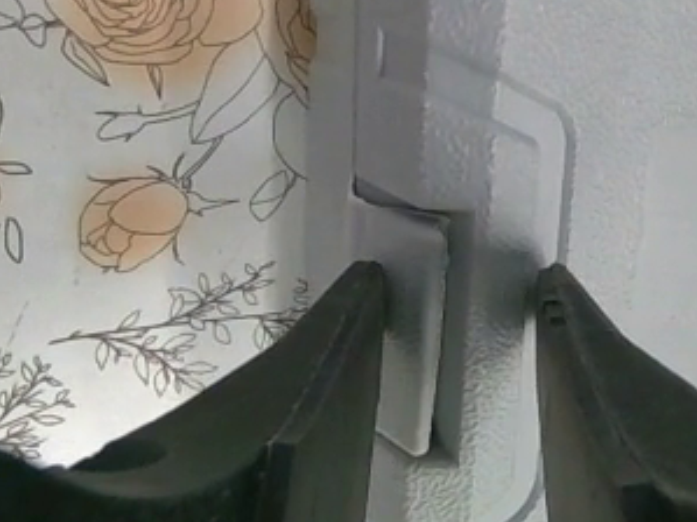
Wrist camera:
Operator: Estimate depth: the spot at pixel 124,427. Tell me briefly.
Robot: 175 millimeters or so.
Operator: Find the distance between the spot at pixel 674,311 and the camera. Tell me briefly.
Robot: About 166 millimeters.
Operator: When you look at this photo, can you tell me which of the two, the spot at pixel 569,378 or the spot at pixel 75,82, is positioned farther away from the camera that took it? Tell me briefly.
Robot: The spot at pixel 75,82 is farther.
Operator: distance from camera to the spot at pixel 269,166? Tell me briefly.
Robot: The spot at pixel 269,166 sits about 171 millimeters away.
Operator: Any idea how far the spot at pixel 604,222 is from the spot at pixel 383,422? Tell me briefly.
Robot: Just about 49 millimeters.
Operator: how far away is the spot at pixel 383,422 from the camera in this shot
Tell me briefly.
Robot: About 151 millimeters from the camera.
